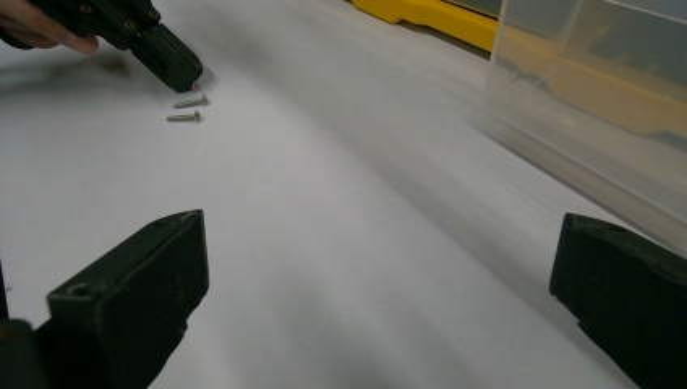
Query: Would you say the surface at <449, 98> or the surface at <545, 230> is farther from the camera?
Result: surface at <449, 98>
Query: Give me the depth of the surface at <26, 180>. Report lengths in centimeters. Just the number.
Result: 21.3
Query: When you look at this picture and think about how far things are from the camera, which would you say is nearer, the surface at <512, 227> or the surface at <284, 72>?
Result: surface at <512, 227>
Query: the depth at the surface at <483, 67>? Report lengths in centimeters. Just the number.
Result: 24.4
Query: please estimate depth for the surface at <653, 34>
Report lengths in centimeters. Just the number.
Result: 16.2
